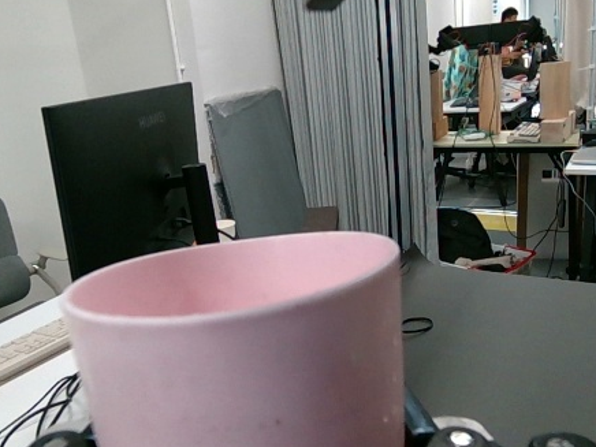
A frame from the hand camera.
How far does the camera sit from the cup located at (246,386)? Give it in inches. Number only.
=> 3.3
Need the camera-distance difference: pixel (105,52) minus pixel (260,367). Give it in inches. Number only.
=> 89.8
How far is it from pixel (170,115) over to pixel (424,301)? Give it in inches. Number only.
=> 23.6
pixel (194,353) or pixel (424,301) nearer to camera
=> pixel (194,353)
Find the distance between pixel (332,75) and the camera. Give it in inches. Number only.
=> 94.6
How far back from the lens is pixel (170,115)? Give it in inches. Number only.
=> 38.5
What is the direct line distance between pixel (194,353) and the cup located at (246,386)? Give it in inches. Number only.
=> 0.4
